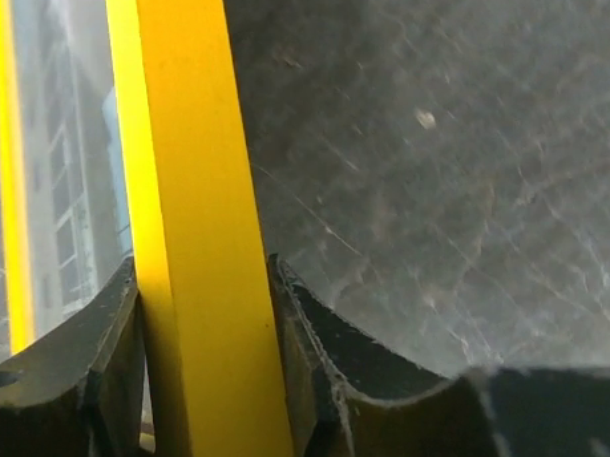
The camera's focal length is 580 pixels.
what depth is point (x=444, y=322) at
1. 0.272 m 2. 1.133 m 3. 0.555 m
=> 1
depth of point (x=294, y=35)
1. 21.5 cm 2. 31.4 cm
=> 2
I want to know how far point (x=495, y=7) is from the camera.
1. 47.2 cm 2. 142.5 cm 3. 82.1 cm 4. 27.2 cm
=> 4
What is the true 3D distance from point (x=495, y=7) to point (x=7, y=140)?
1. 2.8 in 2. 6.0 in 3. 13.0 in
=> 3
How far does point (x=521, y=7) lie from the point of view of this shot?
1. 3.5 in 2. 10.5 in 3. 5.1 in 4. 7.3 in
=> 2
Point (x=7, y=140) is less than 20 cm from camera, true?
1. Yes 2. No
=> 2
